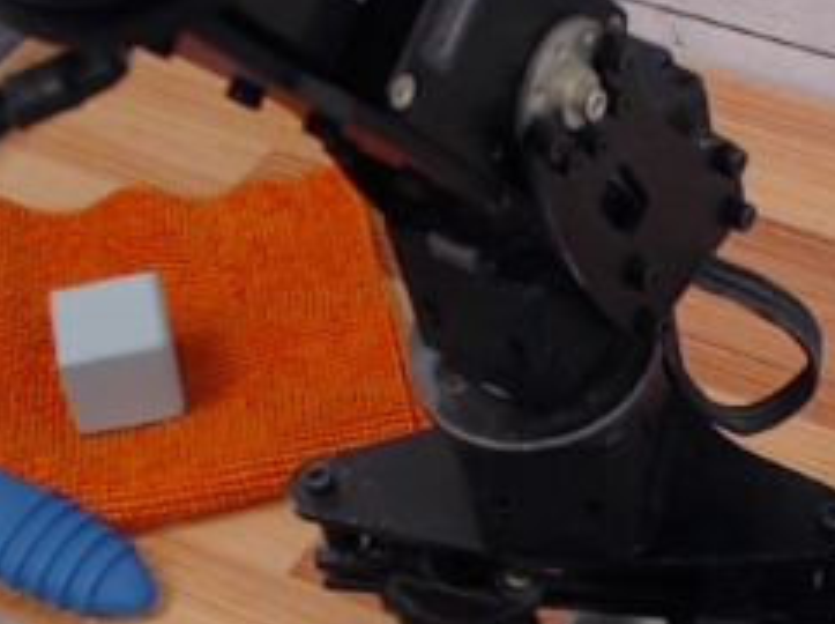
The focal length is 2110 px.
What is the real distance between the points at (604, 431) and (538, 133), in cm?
6.9
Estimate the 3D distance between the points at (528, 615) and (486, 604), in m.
0.032
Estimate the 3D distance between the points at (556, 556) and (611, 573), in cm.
2.1
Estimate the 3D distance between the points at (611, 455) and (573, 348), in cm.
2.7
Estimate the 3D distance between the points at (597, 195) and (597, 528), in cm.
8.1
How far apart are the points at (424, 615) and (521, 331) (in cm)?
8.8
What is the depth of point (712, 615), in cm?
36.2
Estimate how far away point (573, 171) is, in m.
0.271
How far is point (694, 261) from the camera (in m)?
0.314
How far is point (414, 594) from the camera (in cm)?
37.1
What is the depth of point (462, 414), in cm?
31.8
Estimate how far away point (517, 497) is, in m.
0.342
